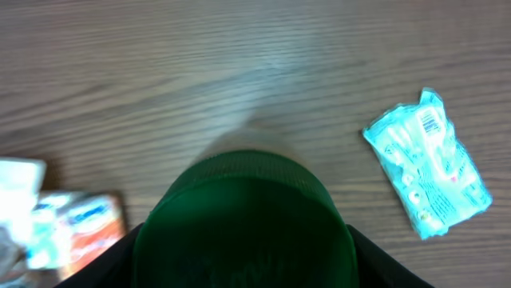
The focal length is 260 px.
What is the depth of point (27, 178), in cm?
23.8
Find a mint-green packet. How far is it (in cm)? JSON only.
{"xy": [426, 162], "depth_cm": 24.0}
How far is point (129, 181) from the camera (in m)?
0.277
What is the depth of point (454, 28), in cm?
25.1
